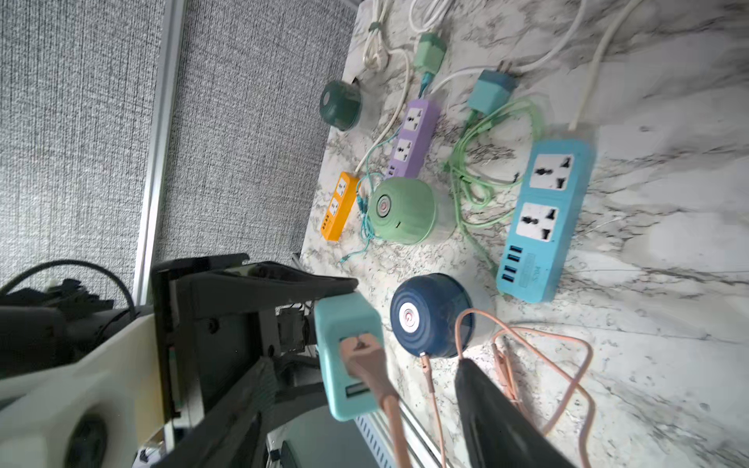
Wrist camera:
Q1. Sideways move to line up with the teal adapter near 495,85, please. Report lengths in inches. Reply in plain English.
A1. Centering the tool tip on the teal adapter near 495,85 calls for a sideways translation of 6.5 inches right.

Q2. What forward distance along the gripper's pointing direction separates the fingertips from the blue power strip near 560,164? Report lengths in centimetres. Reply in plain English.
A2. The forward distance from the fingertips along the approach axis to the blue power strip near 560,164 is 20.4 centimetres.

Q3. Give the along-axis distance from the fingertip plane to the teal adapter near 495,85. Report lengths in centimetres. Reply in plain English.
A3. For the fingertips to be even with the teal adapter near 495,85, the arm must advance 31.3 centimetres.

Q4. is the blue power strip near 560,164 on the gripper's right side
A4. Yes.

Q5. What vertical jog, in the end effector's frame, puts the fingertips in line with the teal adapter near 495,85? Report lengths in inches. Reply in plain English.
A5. In the tool frame, the vertical correction needed to align with the teal adapter near 495,85 is 3.5 inches up.

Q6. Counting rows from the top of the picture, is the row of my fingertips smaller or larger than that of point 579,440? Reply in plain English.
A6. The row number is smaller for the fingertips.

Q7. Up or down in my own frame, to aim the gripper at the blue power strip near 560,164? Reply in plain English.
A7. In the tool frame, the vertical direction toward the blue power strip near 560,164 is up.

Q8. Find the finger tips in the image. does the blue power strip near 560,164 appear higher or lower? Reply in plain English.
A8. The blue power strip near 560,164 is higher in the image.

